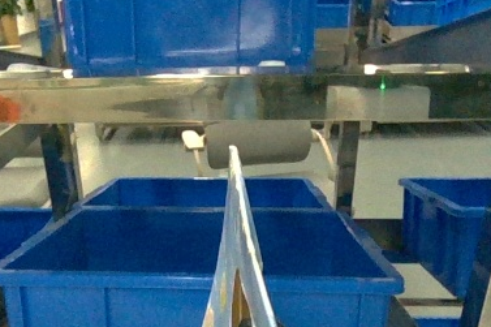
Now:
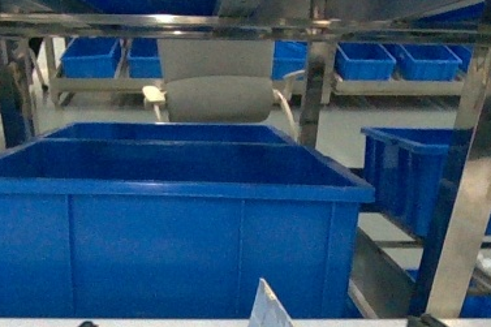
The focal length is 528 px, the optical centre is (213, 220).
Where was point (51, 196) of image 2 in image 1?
[89, 288]
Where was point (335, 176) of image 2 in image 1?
[365, 258]
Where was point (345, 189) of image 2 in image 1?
[374, 281]
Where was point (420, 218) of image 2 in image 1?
[459, 280]
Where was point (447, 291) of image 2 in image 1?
out of view
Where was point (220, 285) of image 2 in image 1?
out of view
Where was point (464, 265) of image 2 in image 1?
out of view
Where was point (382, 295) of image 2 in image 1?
out of view
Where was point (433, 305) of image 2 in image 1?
out of view
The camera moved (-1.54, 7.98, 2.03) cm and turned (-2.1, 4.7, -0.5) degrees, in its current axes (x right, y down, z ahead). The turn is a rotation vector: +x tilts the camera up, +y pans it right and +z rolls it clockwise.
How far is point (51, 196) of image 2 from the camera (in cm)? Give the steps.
Same point in image 1: (89, 288)
Lens distortion: small
With the camera's turn undone = (89, 288) rotated by (2.1, -4.7, 0.5) degrees = (42, 268)
Shift in y = 268 − 196 = 72 px
Pixels from centre = 268 − 220 = 48 px
Depth = (focal length × move down − pixels from centre × move ahead) ÷ shift = (528 × 7.98 − 48 × 2.03) ÷ 72 = (4213.44 − 97.44) ÷ 72 = 4116 ÷ 72 = 57.2 cm
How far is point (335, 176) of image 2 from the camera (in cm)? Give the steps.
Same point in image 1: (365, 258)
Lens distortion: small
With the camera's turn undone = (365, 258) rotated by (2.1, -4.7, 0.5) degrees = (319, 239)
Shift in y = 239 − 176 = 63 px
Pixels from centre = 239 − 220 = 19 px
Depth = (focal length × move down − pixels from centre × move ahead) ÷ shift = (528 × 7.98 − 19 × 2.03) ÷ 63 = (4213.44 − 38.57) ÷ 63 = 4174.87 ÷ 63 = 66.3 cm
